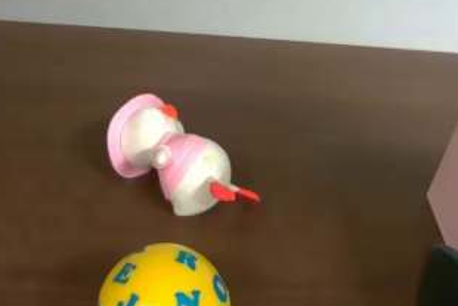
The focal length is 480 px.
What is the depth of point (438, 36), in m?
0.620
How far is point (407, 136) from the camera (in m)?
0.453
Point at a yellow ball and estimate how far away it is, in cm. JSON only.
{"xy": [163, 305], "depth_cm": 22.3}
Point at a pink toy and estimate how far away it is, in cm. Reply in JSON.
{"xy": [151, 142], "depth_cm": 35.0}
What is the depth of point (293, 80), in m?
0.532
